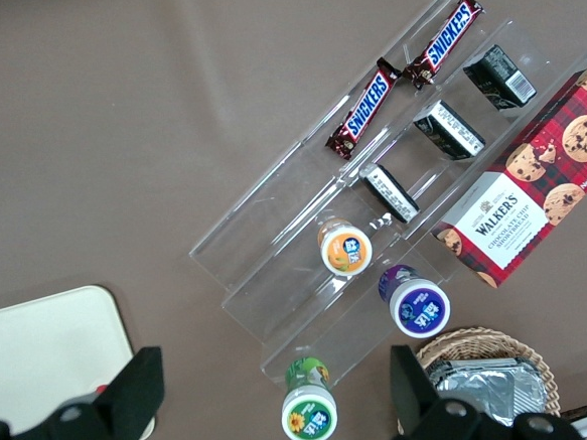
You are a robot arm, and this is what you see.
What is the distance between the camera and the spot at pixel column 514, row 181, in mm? Around 390 millimetres.
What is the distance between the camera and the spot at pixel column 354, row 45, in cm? Around 54.6 centimetres.
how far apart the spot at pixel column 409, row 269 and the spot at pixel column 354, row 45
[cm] Around 32.1 centimetres.
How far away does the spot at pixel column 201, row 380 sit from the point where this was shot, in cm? Around 59.9 centimetres.
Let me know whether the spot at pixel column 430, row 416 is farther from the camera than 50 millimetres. Yes.
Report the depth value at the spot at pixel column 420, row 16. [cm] Around 54.0 centimetres.
